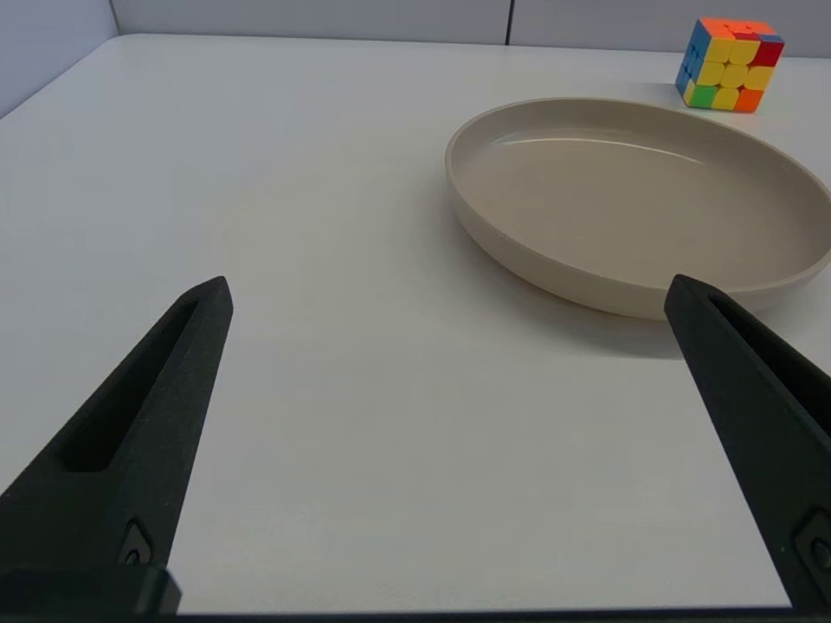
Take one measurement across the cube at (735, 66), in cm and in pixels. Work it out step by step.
Real span ≈ 7.0 cm
Edges: (686, 50), (770, 78)
Span in pixels = √((770 − 686)² + (78 − 50)²) = 89 px
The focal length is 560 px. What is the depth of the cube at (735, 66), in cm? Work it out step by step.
Depth = focal length × real span ÷ span in pixels = 560 × 7.0 ÷ 89 = 44.0 cm
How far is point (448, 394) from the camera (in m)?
0.23
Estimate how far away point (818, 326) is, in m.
0.27
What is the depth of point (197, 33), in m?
0.58
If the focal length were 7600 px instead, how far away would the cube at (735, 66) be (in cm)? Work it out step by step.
Depth = focal length × real span ÷ span in pixels = 7600 × 7.0 ÷ 89 = 597.8 cm
